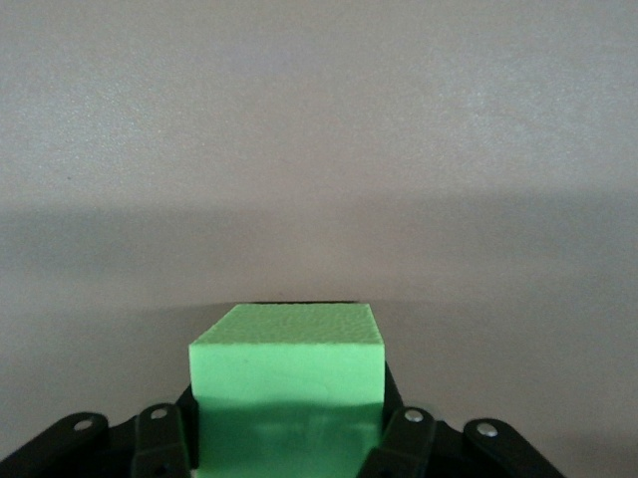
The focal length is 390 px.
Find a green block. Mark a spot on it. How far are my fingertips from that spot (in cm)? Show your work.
Where the fingertips would meet: at (297, 389), depth ≈ 16.4 cm
Green block: at (289, 380), depth ≈ 11.5 cm
Forward = object depth - fingertip depth = 11.5 - 16.4 = -4.9 cm
Right of the fingertips ≈ 0.1 cm
Down from the fingertips ≈ -2.1 cm
Distance = √(forward² + right² + down²) = √((-4.9)² + 0.1² + (-2.1)²) = 5.3 cm
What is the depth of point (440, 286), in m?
0.179
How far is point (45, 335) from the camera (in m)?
0.184
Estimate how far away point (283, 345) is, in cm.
11.6
